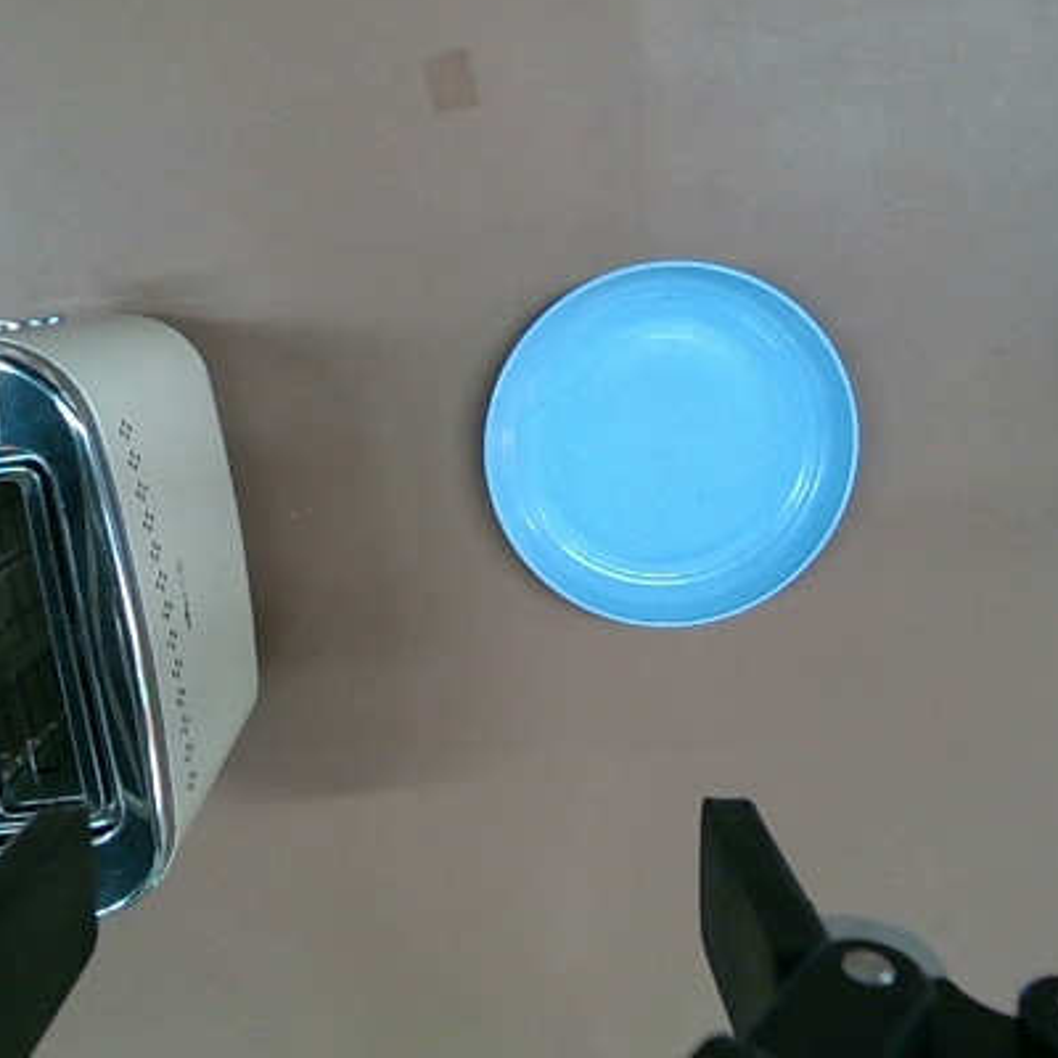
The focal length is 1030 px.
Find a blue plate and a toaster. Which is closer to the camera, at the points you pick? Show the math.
Blue plate: pixel (673, 443), depth ≈ 56.0 cm
Toaster: pixel (173, 554), depth ≈ 44.8 cm
Comparison: 44.8 < 56.0
Closer: toaster
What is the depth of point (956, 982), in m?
0.62
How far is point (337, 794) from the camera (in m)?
0.61
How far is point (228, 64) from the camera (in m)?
0.54
